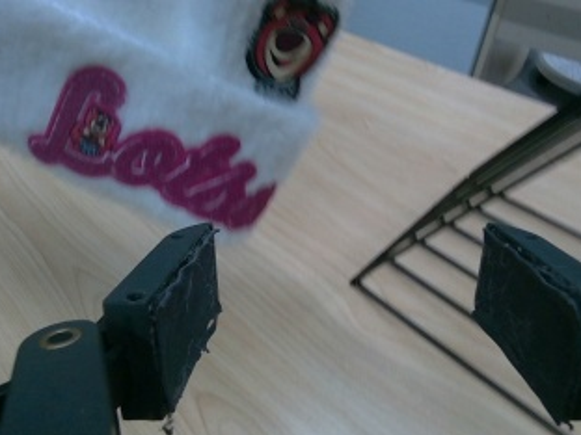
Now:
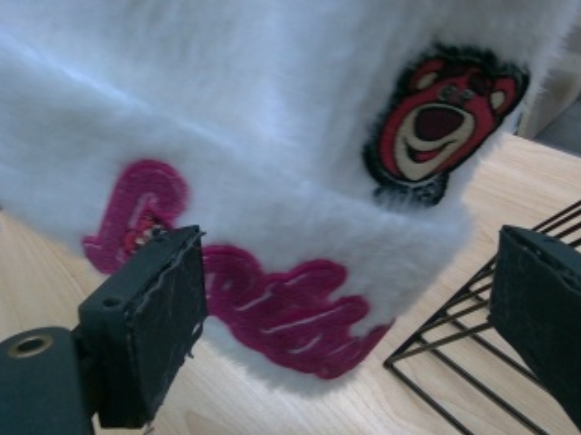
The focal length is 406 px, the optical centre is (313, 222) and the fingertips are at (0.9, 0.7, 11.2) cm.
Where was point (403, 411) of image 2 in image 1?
[370, 325]
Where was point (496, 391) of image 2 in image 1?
[463, 304]
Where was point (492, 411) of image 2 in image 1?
[460, 325]
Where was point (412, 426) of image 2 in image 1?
[380, 339]
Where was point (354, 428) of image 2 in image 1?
[322, 343]
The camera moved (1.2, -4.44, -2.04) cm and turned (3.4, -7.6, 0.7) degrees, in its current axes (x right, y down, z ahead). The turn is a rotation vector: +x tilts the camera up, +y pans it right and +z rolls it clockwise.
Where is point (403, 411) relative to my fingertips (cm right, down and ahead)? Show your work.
In image 1: (370, 325)
Lens distortion: small
Corrected for the turn = (370, 325) rotated by (-3.4, 7.6, -0.7) degrees = (429, 353)
Parallax in y = 353 − 411 = -58 px
Pixels from centre = 353 − 222 = 131 px
Depth = (focal length × move down − pixels from centre × move ahead) / parallax = (406 × (-4.44) − 131 × (-2.04)) / (-58) = (-1802.64 − (-267.24)) / (-58) = -1535.4 / (-58) = 26.5 cm
Right of the camera = (x − centre x) × depth / focal length = (403 − 313) × 26.5 / 406 = 5.9 cm
Down from the camera = (y − centre y) × depth / focal length = (411 − 222) × 26.5 / 406 = 12.3 cm
Offset = (right, down, depth) − fingertips = (5.9, 12.3, 26.5) − (0.9, 0.7, 11.2) = (5.0, 11.6, 15.3) cm
Would closing now pinch that exact spot? no
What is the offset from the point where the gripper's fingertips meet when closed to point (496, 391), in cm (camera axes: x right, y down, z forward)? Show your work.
In image 1: (463, 304)
Lens distortion: small
Corrected for the turn = (463, 304) rotated by (-3.4, 7.6, -0.7) degrees = (532, 333)
Parallax in y = 333 − 391 = -58 px
Pixels from centre = 333 − 222 = 111 px
Depth = (focal length × move down − pixels from centre × move ahead) / parallax = (406 × (-4.44) − 111 × (-2.04)) / (-58) = (-1802.64 − (-226.44)) / (-58) = -1576.2 / (-58) = 27.2 cm
Right of the camera = (x − centre x) × depth / focal length = (496 − 313) × 27.2 / 406 = 12.3 cm
Down from the camera = (y − centre y) × depth / focal length = (391 − 222) × 27.2 / 406 = 11.3 cm
Offset = (right, down, depth) − fingertips = (12.3, 11.3, 27.2) − (0.9, 0.7, 11.2) = (11.4, 10.6, 16.0) cm
Would closing now pinch that exact spot? no
